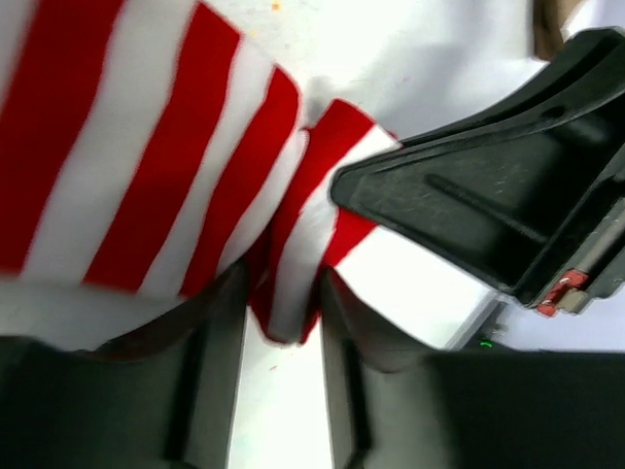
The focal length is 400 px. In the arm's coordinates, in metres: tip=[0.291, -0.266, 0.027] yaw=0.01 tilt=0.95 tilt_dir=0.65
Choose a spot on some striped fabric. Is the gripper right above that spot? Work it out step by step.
Striped fabric: pixel (141, 143)
Spot straight below the gripper: (283, 272)
Error right in the image ≈ -0.040 m
Error up in the image ≈ 0.050 m
Image right, in the arm's axes = (cos(yaw), sin(yaw)) = (cos(0.01), sin(0.01)) = (1.000, 0.010)
Image up, in the arm's axes = (-sin(yaw), cos(yaw)) = (-0.010, 1.000)
Move = error right × image right + error up × image up = -0.040 × (1.000, 0.010) + 0.050 × (-0.010, 1.000) = (-0.041, 0.050) m
New position = tip + move = (0.291, -0.266) + (-0.041, 0.050) = (0.250, -0.216) m
Distance to move = √((-0.041)² + 0.050²) = 0.065 m
Lined up (within 0.02 m)? 0.065 ≥ 0.02, so no
